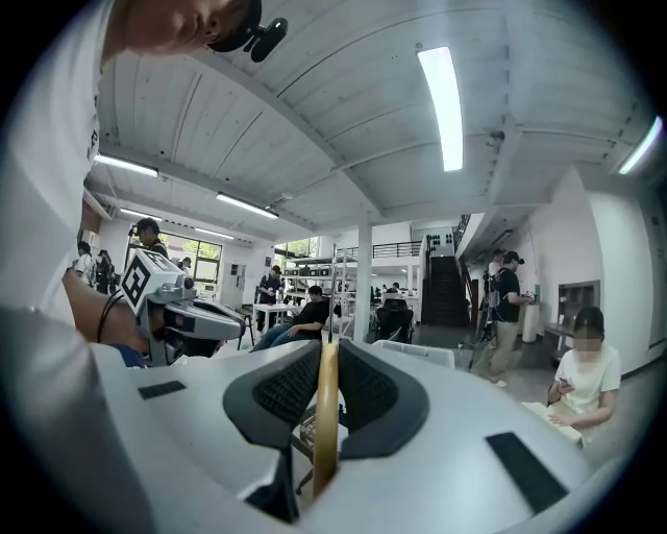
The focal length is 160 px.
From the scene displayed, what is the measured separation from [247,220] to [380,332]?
419.0cm

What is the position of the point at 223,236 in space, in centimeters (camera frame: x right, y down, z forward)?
(-347.0, -83.7, 426.0)

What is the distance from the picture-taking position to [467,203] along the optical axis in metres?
2.170

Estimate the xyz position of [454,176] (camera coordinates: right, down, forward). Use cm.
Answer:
(174.5, -125.9, 179.0)

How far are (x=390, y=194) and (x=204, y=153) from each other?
9.792 feet

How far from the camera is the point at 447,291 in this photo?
471.9 centimetres

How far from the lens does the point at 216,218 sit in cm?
372.4

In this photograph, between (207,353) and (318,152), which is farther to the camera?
(318,152)

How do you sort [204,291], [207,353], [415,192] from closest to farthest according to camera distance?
[207,353] → [415,192] → [204,291]

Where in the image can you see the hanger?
[327, 417]

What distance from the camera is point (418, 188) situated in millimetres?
2263

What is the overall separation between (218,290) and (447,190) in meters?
7.024

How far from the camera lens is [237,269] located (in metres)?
5.399

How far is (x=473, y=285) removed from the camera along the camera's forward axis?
3.301 meters

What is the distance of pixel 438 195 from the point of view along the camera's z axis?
2346 mm

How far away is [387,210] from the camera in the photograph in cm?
307.6

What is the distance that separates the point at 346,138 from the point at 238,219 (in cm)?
365.5

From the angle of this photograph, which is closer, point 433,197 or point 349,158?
point 349,158
